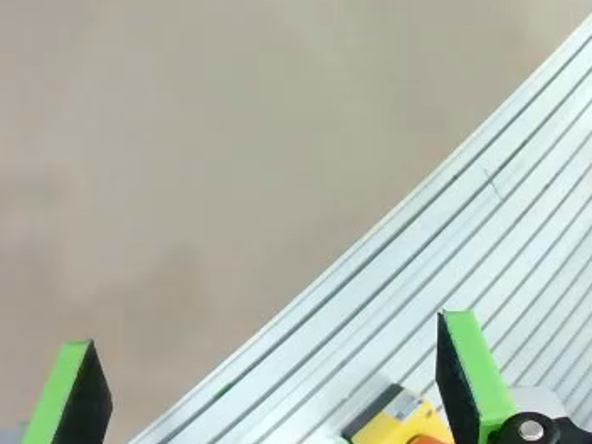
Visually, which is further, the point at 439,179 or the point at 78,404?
the point at 439,179

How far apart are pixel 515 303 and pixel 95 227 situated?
0.489 meters

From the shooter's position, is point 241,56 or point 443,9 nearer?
point 241,56

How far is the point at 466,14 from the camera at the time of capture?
43.4 centimetres

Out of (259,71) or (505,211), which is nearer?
(259,71)

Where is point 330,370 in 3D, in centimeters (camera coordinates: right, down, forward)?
(3.3, 13.8, 55.7)

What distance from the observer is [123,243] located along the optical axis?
1.106 feet

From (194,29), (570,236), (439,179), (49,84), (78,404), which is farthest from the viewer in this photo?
(570,236)

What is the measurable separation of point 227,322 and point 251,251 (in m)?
0.045

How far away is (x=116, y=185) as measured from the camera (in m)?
0.334

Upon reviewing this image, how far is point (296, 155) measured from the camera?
1.246 feet

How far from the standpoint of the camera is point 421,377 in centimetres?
60.0

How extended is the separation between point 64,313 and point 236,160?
0.444 feet

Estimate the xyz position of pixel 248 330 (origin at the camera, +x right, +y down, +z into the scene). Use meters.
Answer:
(-0.029, 0.067, 0.371)

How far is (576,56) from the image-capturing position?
0.682 meters

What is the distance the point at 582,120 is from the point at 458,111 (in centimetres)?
35.0

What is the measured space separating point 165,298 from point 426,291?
0.323 meters

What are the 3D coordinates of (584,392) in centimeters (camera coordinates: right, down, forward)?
(37.4, 22.6, 71.6)

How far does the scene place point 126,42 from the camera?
33.2 cm

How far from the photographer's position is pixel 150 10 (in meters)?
0.336

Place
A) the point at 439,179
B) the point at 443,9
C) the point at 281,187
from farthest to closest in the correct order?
the point at 439,179 → the point at 443,9 → the point at 281,187

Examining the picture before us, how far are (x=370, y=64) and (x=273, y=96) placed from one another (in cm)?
7.6

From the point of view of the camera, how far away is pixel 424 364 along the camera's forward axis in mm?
600
